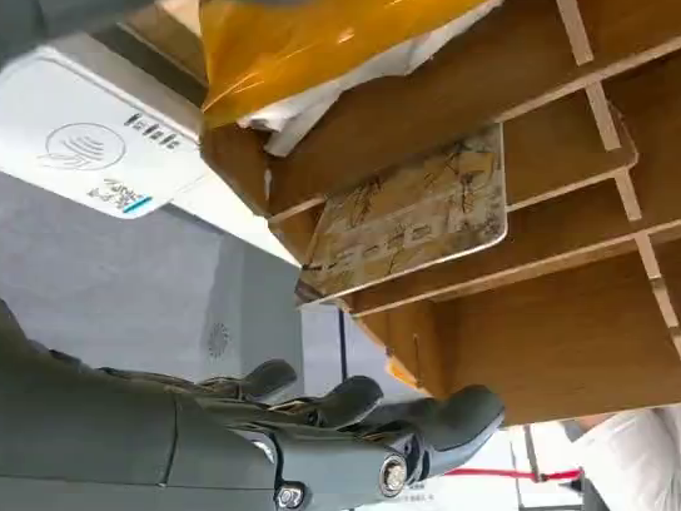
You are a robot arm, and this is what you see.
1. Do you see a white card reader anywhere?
yes
